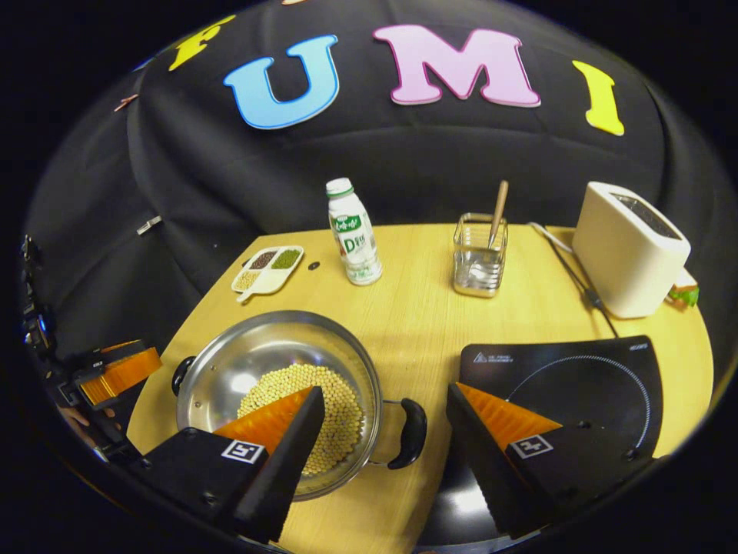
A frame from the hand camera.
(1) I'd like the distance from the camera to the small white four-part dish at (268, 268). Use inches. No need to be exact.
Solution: That's 21 in.
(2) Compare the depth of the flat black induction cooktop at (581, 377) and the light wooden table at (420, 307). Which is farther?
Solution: I think the light wooden table.
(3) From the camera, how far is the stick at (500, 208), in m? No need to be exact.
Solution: The stick at (500, 208) sits about 0.35 m away.
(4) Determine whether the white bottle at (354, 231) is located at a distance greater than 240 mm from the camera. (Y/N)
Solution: Y.
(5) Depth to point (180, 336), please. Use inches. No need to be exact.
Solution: Point (180, 336) sits about 19 in away.
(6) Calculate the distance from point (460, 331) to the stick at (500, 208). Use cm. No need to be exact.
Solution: That's roughly 23 cm.
